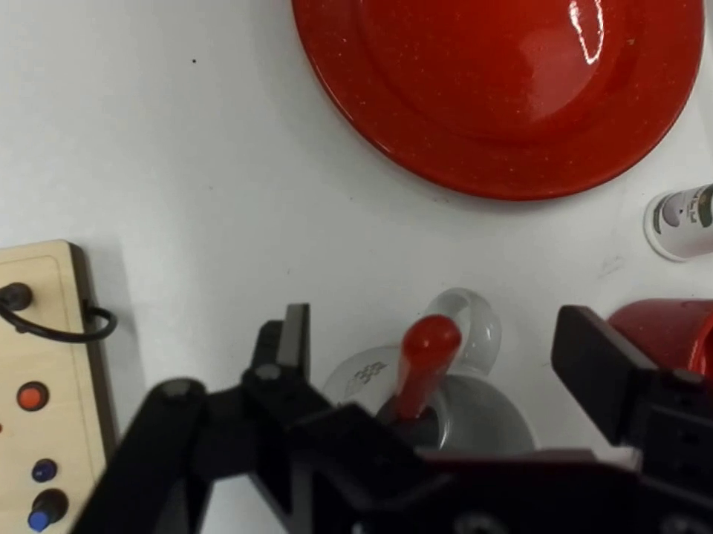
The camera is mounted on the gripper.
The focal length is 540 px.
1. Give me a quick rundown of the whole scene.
Black gripper fingers reach in from the bottom, around a pale mug and an upright red-tipped object. A shiny red plate is at the top, with a small white printed cylinder and a red rounded item on the right. At the left edge is a light wooden panel with coloured buttons and a black cable.
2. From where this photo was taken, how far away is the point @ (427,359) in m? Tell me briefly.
About 0.149 m.
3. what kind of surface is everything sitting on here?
The things are on a plain white, smooth surface with a few small dark specks.
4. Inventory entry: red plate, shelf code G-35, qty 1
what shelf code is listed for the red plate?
G-35
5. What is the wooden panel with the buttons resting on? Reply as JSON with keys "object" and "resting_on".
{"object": "wooden panel with buttons", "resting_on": "white surface"}
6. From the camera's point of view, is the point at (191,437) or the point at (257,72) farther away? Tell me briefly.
The point at (257,72), by depth.
